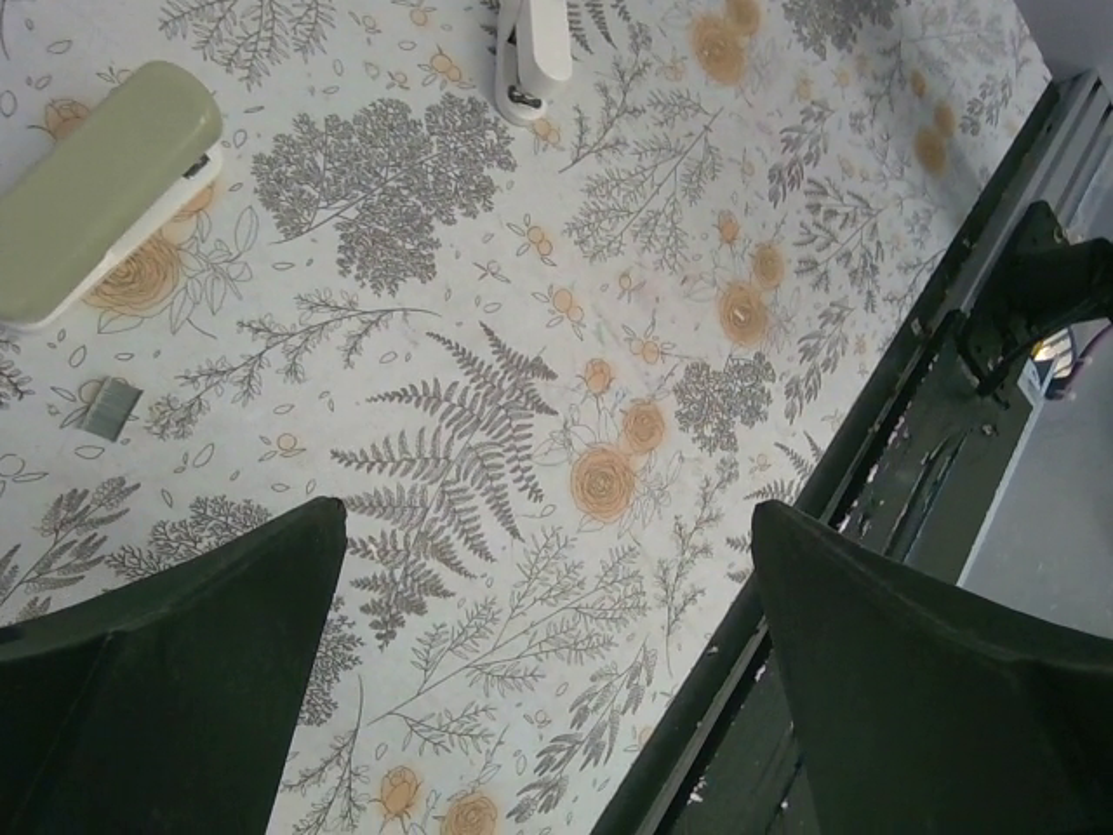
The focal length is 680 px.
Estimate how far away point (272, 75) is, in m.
0.297
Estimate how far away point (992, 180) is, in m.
0.579
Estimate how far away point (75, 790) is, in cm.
6.9
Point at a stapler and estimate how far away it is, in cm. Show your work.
Pixel: (136, 160)
Edges: (53, 150), (139, 244)
Size in the image = √((139 - 53)² + (244 - 150)²) = 127 px
Physical size ≈ 4.4 cm
Depth = focal length × physical size / size in the image = 680 × 4.4 / 127 = 23.6 cm
